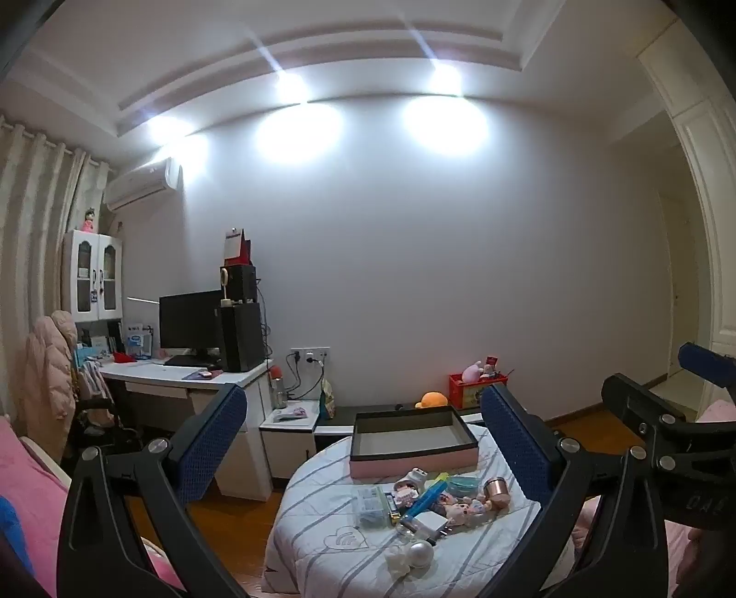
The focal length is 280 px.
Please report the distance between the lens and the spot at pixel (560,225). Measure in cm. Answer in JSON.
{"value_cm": 165.2}
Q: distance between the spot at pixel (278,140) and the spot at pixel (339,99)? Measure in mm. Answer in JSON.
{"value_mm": 559}
